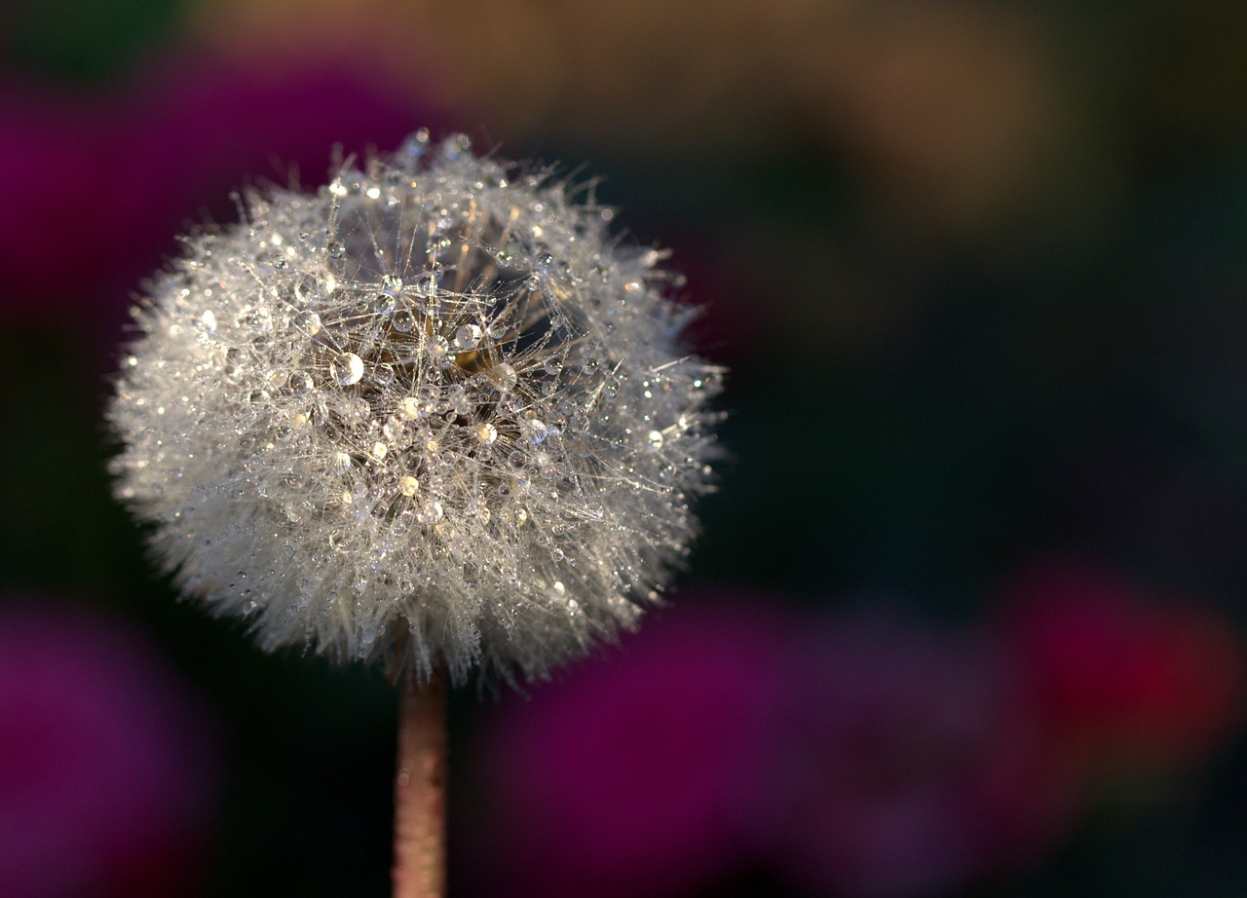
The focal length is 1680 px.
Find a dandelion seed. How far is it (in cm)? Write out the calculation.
Position in the image: (418, 417)
Endpoints: (119, 387), (707, 452)
Span in the image = sqrt((707 - 119)^2 + (452 - 387)^2) = 592 px
Physical span: about 4.0 cm
Distance = focal length * physical span / span in the image = 1680 * 4.0 / 592 = 11.4 cm
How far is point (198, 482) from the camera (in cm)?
11.5
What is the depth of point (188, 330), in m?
0.12
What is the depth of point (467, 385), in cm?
10.9
